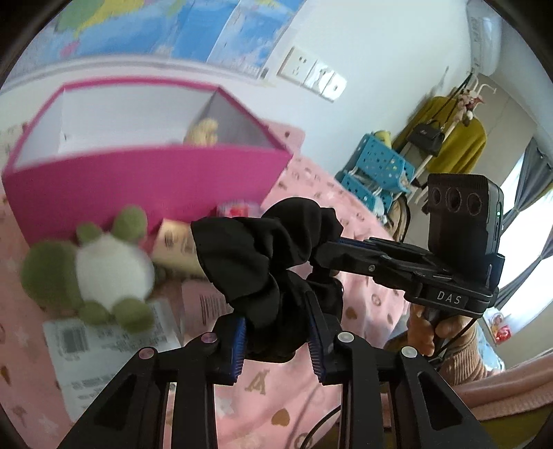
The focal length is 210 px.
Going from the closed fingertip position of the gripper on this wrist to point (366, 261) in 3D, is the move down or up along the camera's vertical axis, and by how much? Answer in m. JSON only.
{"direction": "up", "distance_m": 0.020}

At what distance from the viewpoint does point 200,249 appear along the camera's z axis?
113 millimetres

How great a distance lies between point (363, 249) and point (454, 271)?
9.1 centimetres

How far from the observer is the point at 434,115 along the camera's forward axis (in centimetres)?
77.1

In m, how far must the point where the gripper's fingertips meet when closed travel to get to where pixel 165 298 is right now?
0.099

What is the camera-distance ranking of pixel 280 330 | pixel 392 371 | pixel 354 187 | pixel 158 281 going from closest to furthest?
pixel 392 371
pixel 280 330
pixel 158 281
pixel 354 187

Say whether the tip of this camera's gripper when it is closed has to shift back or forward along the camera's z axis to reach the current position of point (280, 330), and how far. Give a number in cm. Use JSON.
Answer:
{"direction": "back", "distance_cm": 2.1}

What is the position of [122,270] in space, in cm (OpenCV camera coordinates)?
(-10.3, 1.9, 11.3)

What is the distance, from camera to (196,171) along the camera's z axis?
0.542ft

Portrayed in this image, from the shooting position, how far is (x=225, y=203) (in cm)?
22.6

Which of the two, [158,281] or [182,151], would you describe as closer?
[182,151]

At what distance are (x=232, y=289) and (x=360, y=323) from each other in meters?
0.197

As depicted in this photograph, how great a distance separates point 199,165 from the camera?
0.162 m

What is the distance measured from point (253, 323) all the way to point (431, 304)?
12.7 centimetres

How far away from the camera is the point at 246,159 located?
0.188 m

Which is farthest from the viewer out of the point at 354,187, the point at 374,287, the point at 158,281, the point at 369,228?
the point at 354,187

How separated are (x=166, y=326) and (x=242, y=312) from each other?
3.20 inches

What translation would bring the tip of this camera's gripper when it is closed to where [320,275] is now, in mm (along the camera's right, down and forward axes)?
(34, -9, 31)

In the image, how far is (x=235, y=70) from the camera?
320mm

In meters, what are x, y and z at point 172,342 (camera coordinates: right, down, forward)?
(-0.078, 0.075, 0.132)

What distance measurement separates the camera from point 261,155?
0.640 ft

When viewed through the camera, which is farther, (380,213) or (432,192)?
(380,213)

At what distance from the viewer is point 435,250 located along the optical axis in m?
0.168

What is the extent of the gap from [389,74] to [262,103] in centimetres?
53.8

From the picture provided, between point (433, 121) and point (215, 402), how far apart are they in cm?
134.5

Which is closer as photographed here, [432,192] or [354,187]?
[432,192]

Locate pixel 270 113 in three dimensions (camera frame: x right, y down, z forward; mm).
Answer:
(-16, -321, 464)
